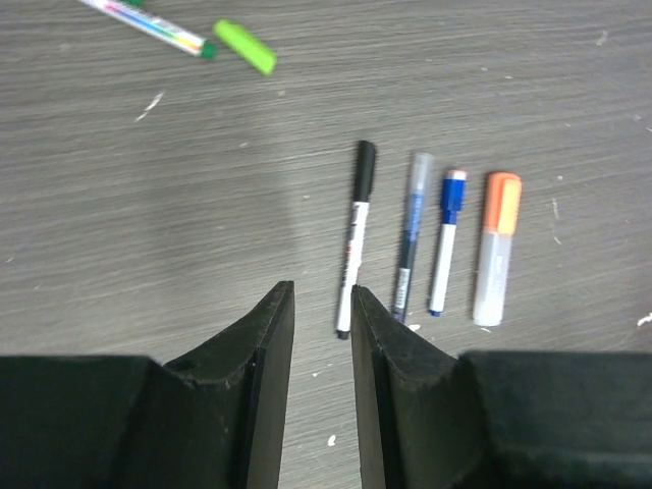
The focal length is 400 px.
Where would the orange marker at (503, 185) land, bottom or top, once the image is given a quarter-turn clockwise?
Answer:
bottom
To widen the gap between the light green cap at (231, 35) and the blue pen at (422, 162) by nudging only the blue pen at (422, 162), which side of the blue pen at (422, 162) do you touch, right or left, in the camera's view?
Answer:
left
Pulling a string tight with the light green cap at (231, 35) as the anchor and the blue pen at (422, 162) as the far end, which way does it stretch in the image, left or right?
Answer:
right
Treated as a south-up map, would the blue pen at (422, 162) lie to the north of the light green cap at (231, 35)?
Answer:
yes
